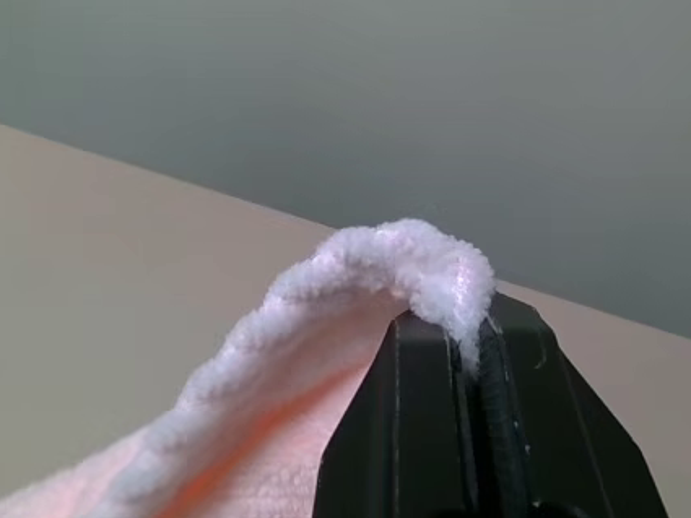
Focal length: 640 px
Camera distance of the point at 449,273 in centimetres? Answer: 8.8 centimeters
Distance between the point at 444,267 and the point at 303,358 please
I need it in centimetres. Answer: 2.5 centimeters
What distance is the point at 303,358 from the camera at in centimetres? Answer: 9.7 centimeters
